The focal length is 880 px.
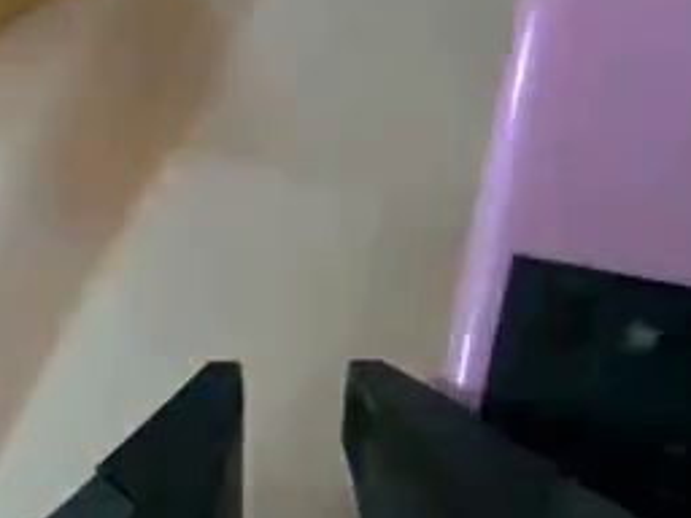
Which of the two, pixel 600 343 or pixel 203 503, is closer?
pixel 203 503

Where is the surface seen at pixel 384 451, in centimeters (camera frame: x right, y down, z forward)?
(0.4, 1.9, 8.9)

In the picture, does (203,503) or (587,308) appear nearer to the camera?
(203,503)

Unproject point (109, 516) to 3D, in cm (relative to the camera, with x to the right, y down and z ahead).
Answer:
(-1.8, 1.9, 6.4)

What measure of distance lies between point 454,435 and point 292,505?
0.96 inches

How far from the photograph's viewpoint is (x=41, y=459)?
106mm

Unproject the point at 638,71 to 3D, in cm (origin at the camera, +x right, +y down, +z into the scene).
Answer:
(2.9, -1.9, 9.2)

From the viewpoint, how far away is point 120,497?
6.7cm

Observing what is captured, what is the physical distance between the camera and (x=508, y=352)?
0.092 metres

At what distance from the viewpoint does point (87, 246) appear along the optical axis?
0.430 feet

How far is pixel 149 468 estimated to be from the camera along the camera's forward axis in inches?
2.89

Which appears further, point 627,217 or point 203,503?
point 627,217

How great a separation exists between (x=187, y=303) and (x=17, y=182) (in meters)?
0.045

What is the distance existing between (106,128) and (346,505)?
8.1 cm

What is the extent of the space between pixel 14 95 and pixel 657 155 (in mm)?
116

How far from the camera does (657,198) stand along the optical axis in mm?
90

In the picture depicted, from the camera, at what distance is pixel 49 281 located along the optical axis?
0.129 meters

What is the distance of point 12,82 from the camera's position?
16.0 centimetres

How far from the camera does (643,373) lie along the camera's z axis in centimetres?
8.9

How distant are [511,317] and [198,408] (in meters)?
0.033
